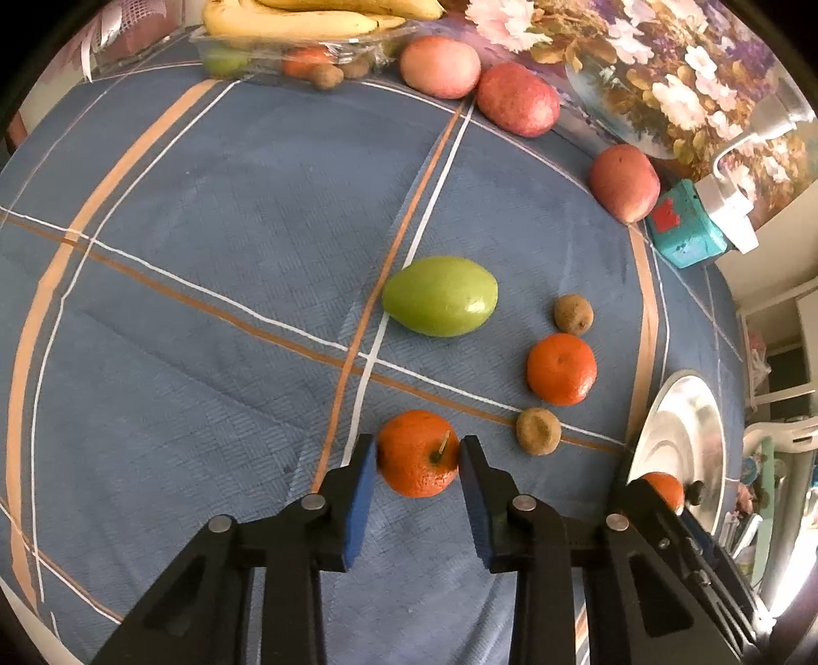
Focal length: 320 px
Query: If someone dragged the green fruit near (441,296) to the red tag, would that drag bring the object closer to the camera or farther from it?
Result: farther
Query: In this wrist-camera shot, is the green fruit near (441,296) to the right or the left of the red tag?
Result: left
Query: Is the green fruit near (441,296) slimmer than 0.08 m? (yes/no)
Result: Yes
